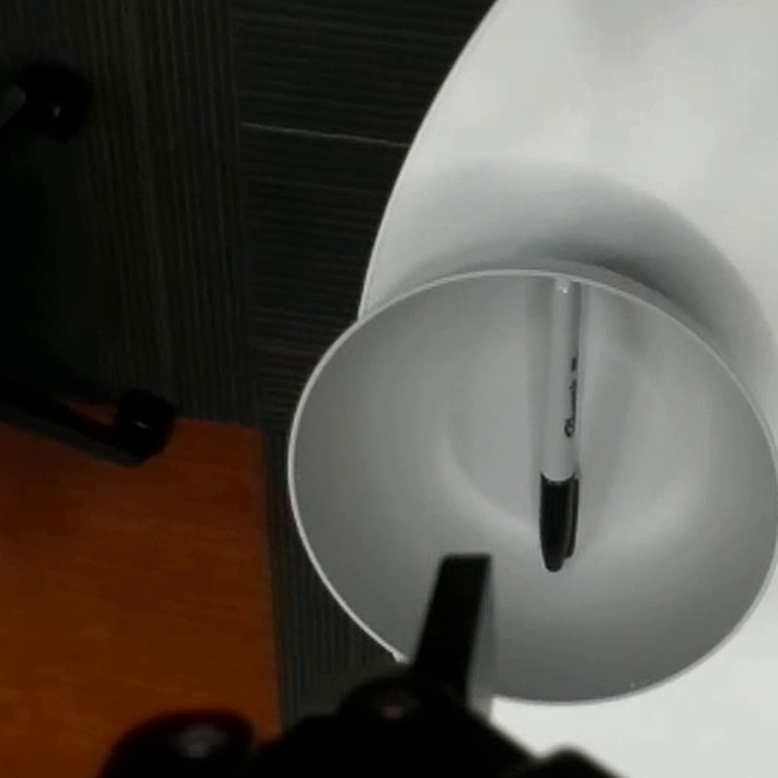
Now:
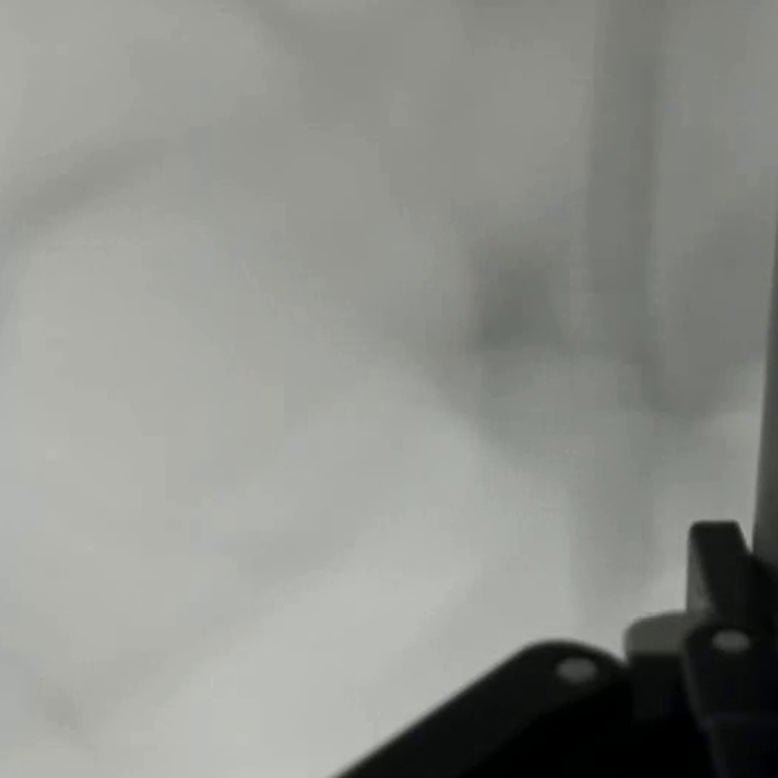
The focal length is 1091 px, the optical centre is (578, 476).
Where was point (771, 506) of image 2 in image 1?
moved
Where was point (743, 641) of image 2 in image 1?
on the gripper
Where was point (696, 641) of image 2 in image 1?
on the gripper
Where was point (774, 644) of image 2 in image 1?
on the gripper
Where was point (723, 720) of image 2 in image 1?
on the gripper
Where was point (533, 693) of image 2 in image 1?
on the gripper
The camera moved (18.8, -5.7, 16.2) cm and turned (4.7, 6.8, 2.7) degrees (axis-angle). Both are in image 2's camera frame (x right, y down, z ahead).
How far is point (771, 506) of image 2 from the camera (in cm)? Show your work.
Same point in image 1: it moved, so can't triangulate
Depth ≈ 15.1 cm
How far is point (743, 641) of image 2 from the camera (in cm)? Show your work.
Same point in image 1: it moves with the camera, so can't triangulate
Depth ≈ 12.7 cm
